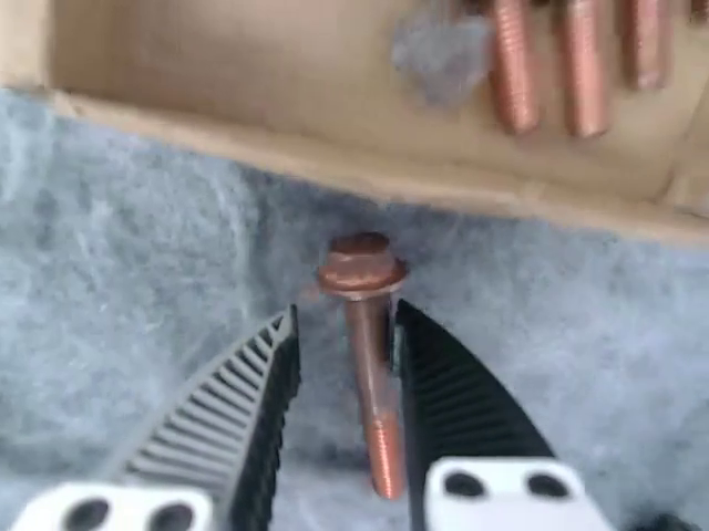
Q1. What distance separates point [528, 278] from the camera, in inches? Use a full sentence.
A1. Point [528, 278] lies at roughly 5.0 inches from the camera.

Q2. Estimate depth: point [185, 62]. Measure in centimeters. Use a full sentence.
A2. Relative to the camera, point [185, 62] sits at a depth of 10.6 centimeters.

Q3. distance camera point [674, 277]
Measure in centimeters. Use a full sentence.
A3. Along the camera's viewing axis, point [674, 277] is 13.3 centimeters out.

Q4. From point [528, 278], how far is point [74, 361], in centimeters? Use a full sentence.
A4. The 3D distance between point [528, 278] and point [74, 361] comes to 11.1 centimeters.

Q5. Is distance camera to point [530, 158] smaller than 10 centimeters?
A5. No

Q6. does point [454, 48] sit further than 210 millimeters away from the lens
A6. No

